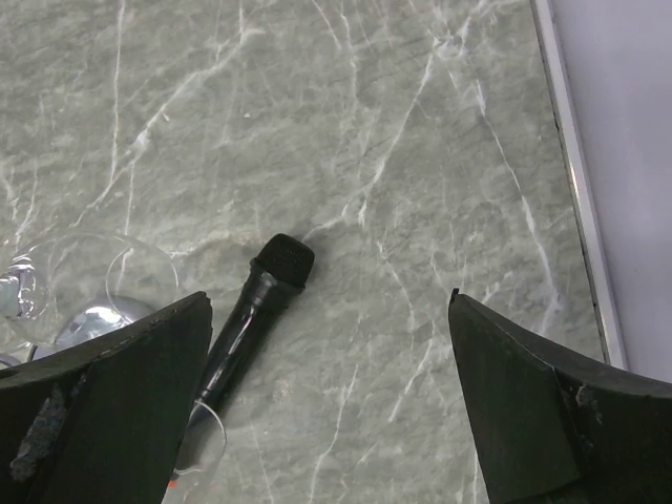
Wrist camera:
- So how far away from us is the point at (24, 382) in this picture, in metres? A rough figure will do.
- Approx. 0.07m.
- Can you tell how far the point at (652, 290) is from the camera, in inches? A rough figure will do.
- Approx. 13in.
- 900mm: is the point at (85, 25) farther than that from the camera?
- No.
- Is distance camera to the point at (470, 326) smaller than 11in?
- Yes.
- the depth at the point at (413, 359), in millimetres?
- Approx. 362mm.
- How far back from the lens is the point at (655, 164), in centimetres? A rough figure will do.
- Approx. 30cm.
